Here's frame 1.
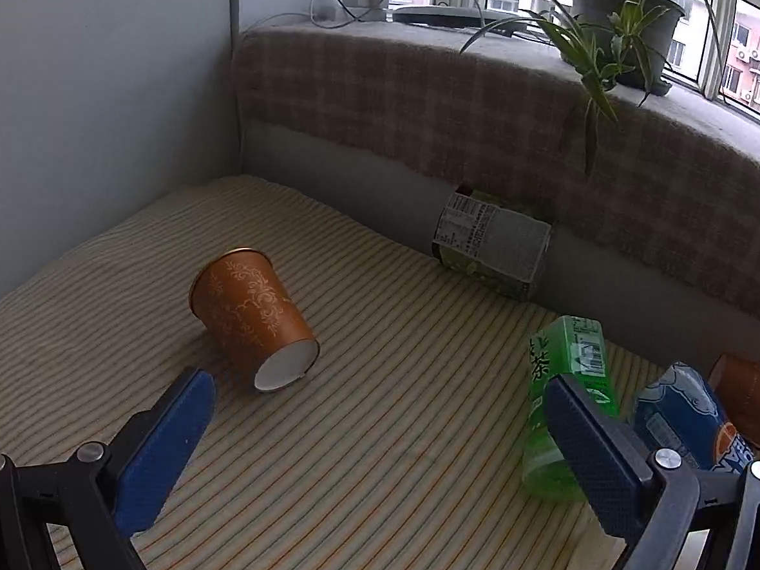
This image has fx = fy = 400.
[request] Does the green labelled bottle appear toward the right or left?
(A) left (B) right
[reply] (B)
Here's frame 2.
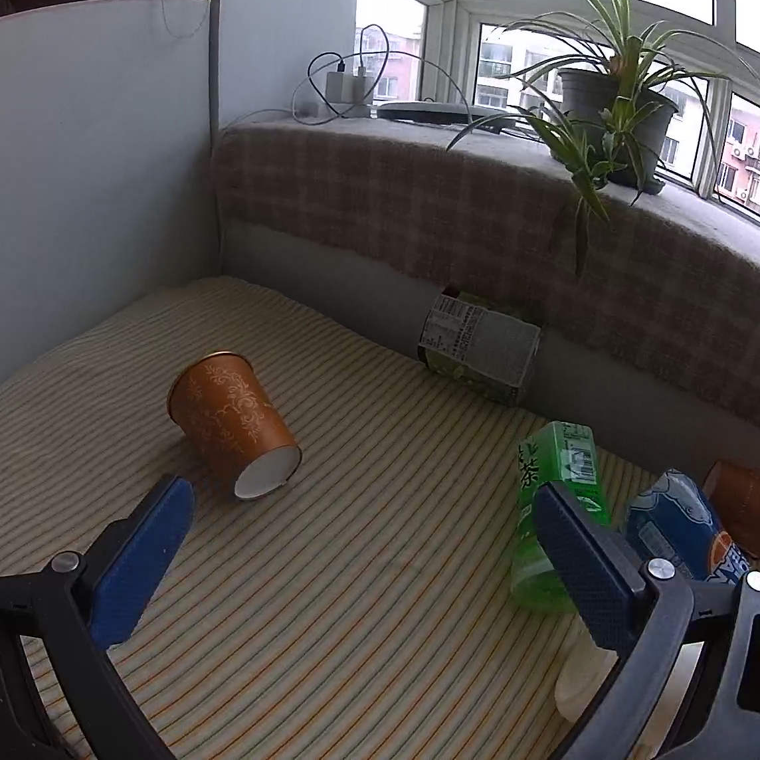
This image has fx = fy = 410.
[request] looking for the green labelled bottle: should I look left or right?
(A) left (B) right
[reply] (B)
